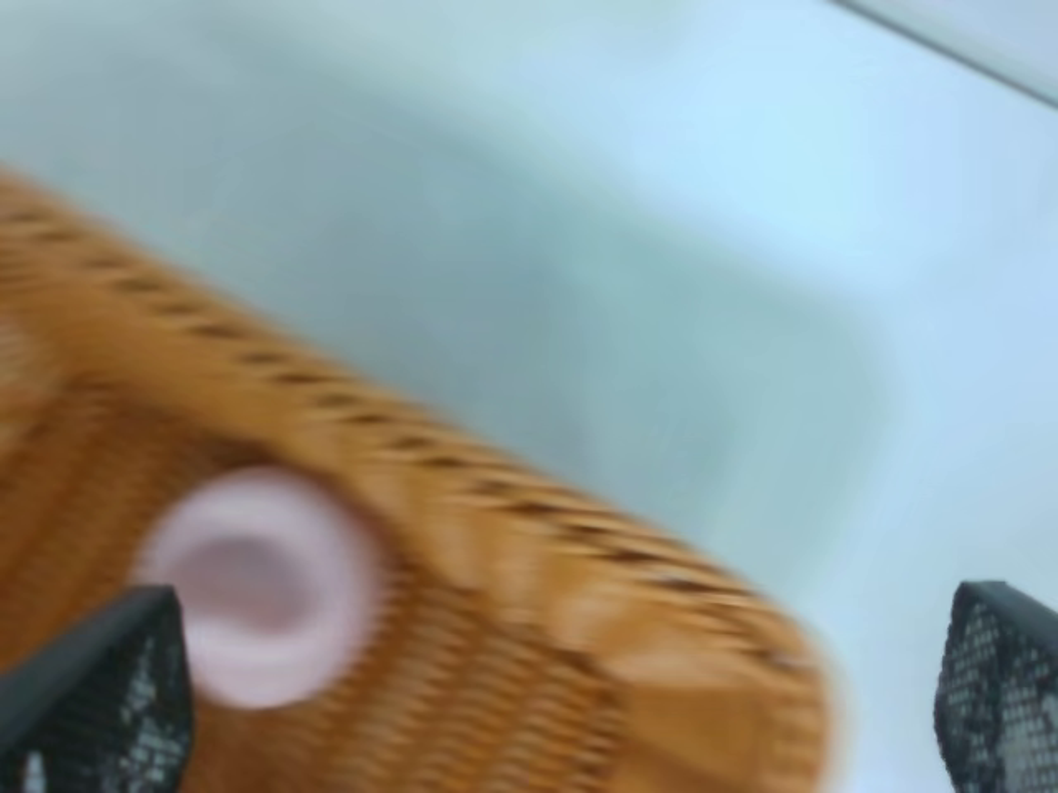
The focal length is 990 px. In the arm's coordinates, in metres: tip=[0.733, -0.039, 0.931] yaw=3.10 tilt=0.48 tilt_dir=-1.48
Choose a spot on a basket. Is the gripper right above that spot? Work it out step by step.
Basket: at (546, 636)
Spot straight below the gripper: (580, 570)
Error right in the image: about -0.012 m
Error up in the image: about -0.028 m
Image right, in the arm's axes = (cos(yaw), sin(yaw)) = (cos(3.10), sin(3.10)) = (-0.999, 0.042)
Image up, in the arm's axes = (-sin(yaw), cos(yaw)) = (-0.042, -0.999)
Move = error right * image right + error up * image up = -0.012 * (-0.999, 0.042) + (-0.028) * (-0.042, -0.999) = (0.013, 0.027) m
Target = tip + move = (0.733, -0.039) + (0.013, 0.027) = (0.746, -0.012) m
Distance to move = sqrt(0.013^2 + 0.027^2) = 0.030 m
Lined up (within 0.02 m)? 0.030 >= 0.02, so no
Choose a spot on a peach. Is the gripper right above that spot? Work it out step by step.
Peach: at (262, 582)
Spot straight below the gripper: (580, 570)
Error right in the image: about -0.092 m
Error up in the image: about -0.007 m
Image right, in the arm's axes = (cos(yaw), sin(yaw)) = (cos(3.10), sin(3.10)) = (-0.999, 0.042)
Image up, in the arm's axes = (-sin(yaw), cos(yaw)) = (-0.042, -0.999)
Move = error right * image right + error up * image up = -0.092 * (-0.999, 0.042) + (-0.007) * (-0.042, -0.999) = (0.092, 0.003) m
Target = tip + move = (0.733, -0.039) + (0.092, 0.003) = (0.825, -0.036) m
Distance to move = sqrt(0.092^2 + 0.003^2) = 0.092 m
Lined up (within 0.02 m)? 0.092 >= 0.02, so no
